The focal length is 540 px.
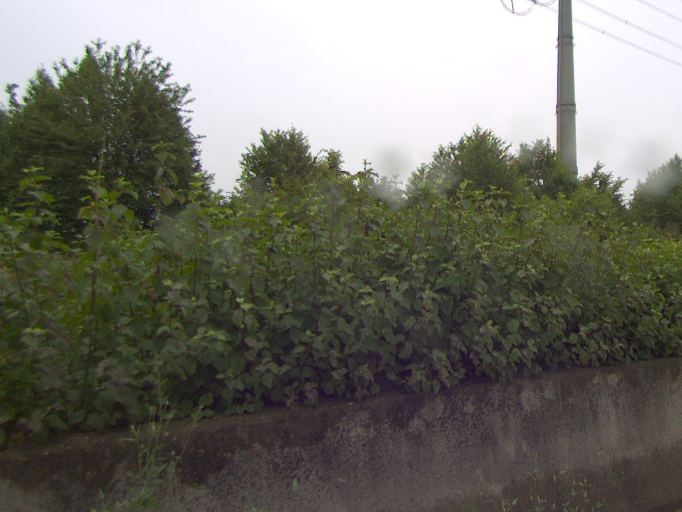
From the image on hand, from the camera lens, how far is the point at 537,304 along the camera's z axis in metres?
2.84

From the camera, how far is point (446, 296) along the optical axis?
106 inches

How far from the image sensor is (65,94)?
2448cm

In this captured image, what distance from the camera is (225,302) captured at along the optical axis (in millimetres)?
2789

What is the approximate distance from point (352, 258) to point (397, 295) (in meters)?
0.30

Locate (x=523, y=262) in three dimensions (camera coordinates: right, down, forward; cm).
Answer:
(117, 4, 337)

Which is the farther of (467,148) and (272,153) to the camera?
(272,153)

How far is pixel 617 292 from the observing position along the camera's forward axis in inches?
114

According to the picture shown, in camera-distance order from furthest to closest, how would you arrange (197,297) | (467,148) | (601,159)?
(601,159)
(467,148)
(197,297)

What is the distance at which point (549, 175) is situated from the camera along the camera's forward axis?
40387 millimetres

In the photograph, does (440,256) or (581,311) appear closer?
(440,256)

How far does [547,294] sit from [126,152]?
86.6 ft

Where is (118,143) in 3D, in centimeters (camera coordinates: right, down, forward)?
(-1003, -493, 2625)

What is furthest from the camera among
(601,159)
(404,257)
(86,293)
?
(601,159)

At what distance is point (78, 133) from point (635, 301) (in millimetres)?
25763

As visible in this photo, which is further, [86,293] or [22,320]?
[22,320]

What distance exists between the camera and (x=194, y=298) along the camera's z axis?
8.15 ft

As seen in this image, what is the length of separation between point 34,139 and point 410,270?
94.6 ft

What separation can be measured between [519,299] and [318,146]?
102 ft

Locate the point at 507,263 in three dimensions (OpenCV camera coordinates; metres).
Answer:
(0.96, 0.04, 3.02)

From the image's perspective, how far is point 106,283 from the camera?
7.85ft

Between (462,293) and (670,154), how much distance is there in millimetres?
56332

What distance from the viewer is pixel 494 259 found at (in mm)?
2930
